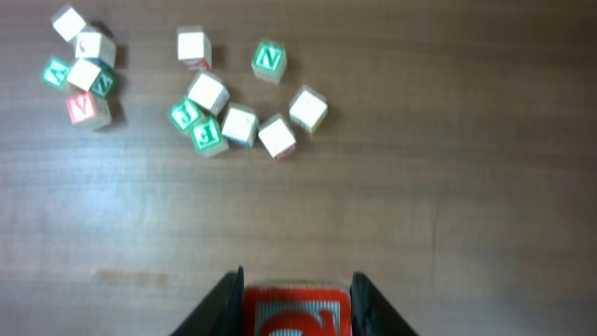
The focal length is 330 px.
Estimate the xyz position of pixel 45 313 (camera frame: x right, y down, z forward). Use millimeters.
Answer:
(-281, 161, 358)

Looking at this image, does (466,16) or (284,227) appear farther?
(466,16)

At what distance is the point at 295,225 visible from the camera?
361 millimetres

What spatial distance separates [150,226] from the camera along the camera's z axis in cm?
36.7

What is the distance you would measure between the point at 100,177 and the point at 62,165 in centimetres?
5.0

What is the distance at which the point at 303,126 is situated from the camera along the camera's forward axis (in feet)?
1.23

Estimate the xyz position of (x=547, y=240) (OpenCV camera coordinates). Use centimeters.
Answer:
(26.6, 7.8, 34.7)

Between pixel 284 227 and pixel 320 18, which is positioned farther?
pixel 320 18

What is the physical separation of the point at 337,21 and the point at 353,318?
37.6 centimetres

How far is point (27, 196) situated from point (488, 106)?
543 millimetres

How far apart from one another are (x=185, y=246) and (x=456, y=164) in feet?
1.03

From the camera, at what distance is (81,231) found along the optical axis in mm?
369

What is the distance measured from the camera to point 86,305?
1.173ft

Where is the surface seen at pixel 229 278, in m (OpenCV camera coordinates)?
(-0.018, 0.029, 0.086)

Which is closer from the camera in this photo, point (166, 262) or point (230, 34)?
point (166, 262)

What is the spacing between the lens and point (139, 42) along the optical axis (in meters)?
0.40

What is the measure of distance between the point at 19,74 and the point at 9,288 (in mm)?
255

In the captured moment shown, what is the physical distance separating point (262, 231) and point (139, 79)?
236 millimetres

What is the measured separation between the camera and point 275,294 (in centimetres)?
8.4

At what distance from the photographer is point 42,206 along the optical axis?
375mm

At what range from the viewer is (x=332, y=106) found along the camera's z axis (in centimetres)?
37.7
